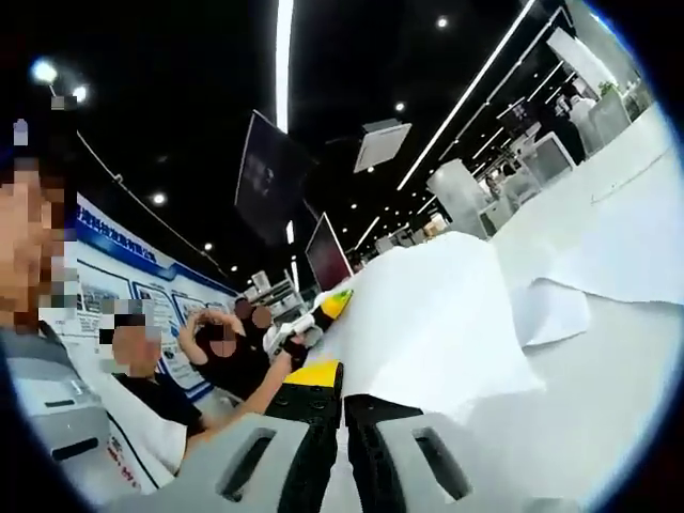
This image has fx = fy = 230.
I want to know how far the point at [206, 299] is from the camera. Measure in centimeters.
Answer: That's 325.9 centimeters.
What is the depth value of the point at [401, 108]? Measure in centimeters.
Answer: It's roughly 258.0 centimeters from the lens.
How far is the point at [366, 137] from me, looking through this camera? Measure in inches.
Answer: Maybe 109.0 inches.
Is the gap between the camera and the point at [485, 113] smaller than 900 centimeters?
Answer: Yep
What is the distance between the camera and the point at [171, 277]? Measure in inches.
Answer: Around 90.4 inches.
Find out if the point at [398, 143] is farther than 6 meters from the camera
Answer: Nope
